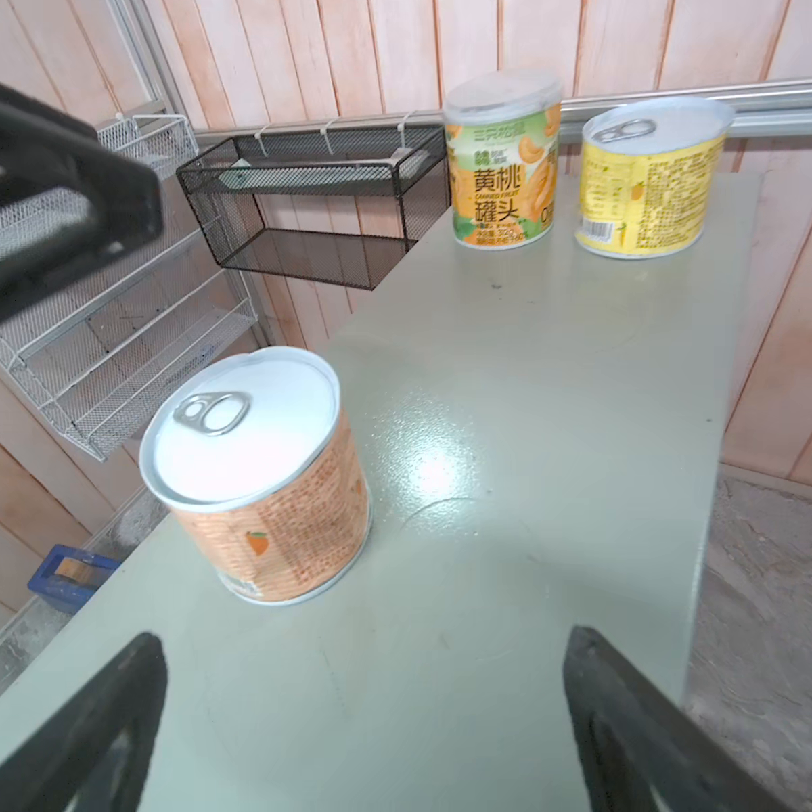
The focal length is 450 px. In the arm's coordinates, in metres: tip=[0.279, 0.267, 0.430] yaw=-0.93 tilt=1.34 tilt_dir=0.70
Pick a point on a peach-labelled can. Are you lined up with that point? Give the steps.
Peach-labelled can: at (251, 466)
Where the gripper would land, going straight down: (404, 753)
Gap right in the picture ≈ -0.035 m
Gap up in the picture ≈ 0.060 m
Picture right, in the arm's axes = (cos(yaw), sin(yaw)) = (cos(-0.93), sin(-0.93)) = (0.598, -0.802)
Picture up, in the arm's axes = (-sin(yaw), cos(yaw)) = (0.802, 0.598)
Move = gap right * picture right + gap up * picture up = -0.035 * (0.598, -0.802) + 0.060 * (0.802, 0.598) = (0.027, 0.064) m
Goal = tip + move = (0.279, 0.267) + (0.027, 0.064) = (0.306, 0.331) m
Distance to move = sqrt(0.027^2 + 0.064^2) = 0.069 m
Lined up (within 0.02 m)? 0.069 >= 0.02, so no
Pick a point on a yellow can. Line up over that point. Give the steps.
Yellow can: at (653, 145)
Where the gripper would land, going straight down: (404, 753)
Gap right in the picture ≈ 0.170 m
Gap up in the picture ≈ 0.233 m
Picture right, in the arm's axes = (cos(yaw), sin(yaw)) = (cos(-0.93), sin(-0.93)) = (0.598, -0.802)
Picture up, in the arm's axes = (-sin(yaw), cos(yaw)) = (0.802, 0.598)
Move = gap right * picture right + gap up * picture up = 0.170 * (0.598, -0.802) + 0.233 * (0.802, 0.598) = (0.289, 0.003) m
Goal = tip + move = (0.279, 0.267) + (0.289, 0.003) = (0.568, 0.270) m
Distance to move = sqrt(0.289^2 + 0.003^2) = 0.289 m
Lined up to begin with (within 0.02 m)? 0.289 >= 0.02, so no
